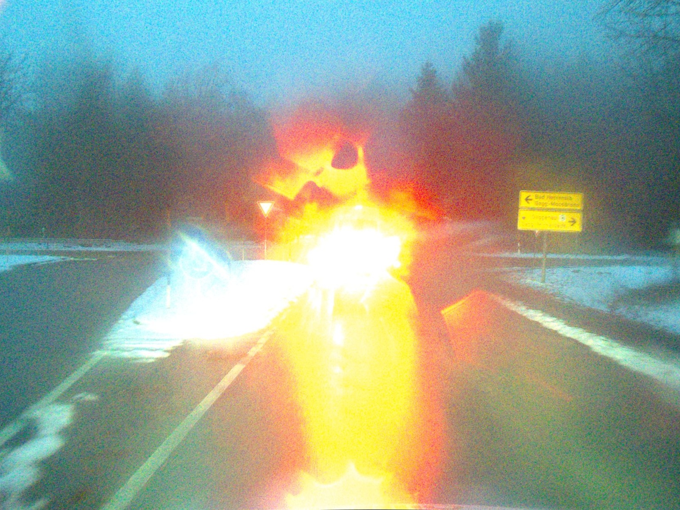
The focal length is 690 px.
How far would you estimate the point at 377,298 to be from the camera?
1578cm

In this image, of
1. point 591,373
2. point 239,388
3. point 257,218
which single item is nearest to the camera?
point 239,388

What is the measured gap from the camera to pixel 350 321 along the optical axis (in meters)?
13.0

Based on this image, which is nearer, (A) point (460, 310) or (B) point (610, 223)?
(A) point (460, 310)

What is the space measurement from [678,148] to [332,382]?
50.4 feet

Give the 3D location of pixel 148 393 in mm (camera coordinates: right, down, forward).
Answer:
(-1917, 1323, 6986)

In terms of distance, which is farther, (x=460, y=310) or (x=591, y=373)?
(x=460, y=310)

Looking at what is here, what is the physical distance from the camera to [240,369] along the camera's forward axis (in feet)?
26.8

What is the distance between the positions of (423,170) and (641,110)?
155ft

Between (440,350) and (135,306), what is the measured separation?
723 centimetres

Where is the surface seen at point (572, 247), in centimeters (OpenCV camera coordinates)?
(823, -24, 2397)

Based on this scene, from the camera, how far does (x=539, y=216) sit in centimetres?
2423

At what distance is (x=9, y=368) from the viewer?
816cm

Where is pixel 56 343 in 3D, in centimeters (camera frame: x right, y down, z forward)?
(-406, 121, 1009)

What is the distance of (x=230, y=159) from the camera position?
108 ft

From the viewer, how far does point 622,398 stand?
705 cm

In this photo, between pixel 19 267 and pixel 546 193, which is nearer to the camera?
pixel 546 193

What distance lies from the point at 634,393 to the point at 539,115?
59.4 feet

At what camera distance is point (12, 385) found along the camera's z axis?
23.7ft

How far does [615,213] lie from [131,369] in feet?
65.0

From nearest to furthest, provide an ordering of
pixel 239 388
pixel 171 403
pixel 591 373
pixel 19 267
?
1. pixel 171 403
2. pixel 239 388
3. pixel 591 373
4. pixel 19 267

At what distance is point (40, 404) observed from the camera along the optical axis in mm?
6509

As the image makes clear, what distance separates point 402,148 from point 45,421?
67021 mm
